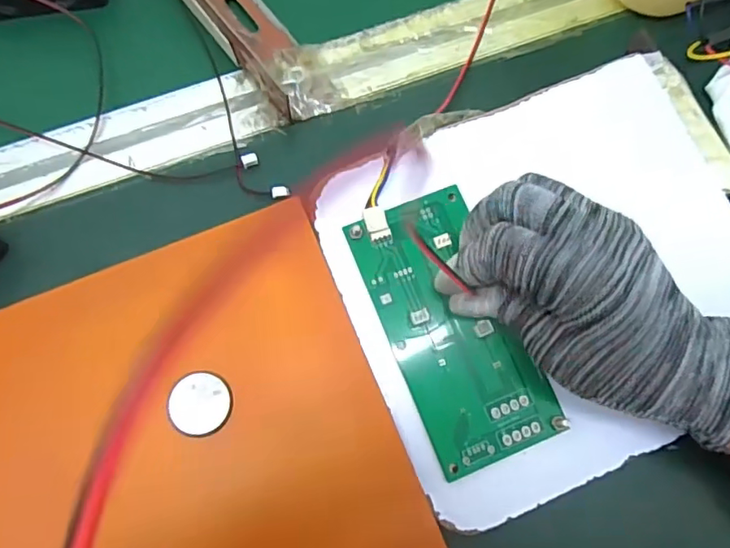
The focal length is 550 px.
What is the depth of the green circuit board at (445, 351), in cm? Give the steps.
Edge pixels: (396, 205), (509, 456)
Real size ~ 13.7 cm
Apparent size = sqrt((509 - 396)**2 + (456 - 205)**2) = 275 px
Distance from the camera = focal length * real size / apparent size = 550 * 13.7 / 275 = 27.4 cm
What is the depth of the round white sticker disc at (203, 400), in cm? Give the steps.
Edge pixels: (166, 404), (233, 404)
Real size ~ 3.1 cm
Apparent size = 233 - 166 = 67 px
Distance from the camera = focal length * real size / apparent size = 550 * 3.1 / 67 = 25.4 cm
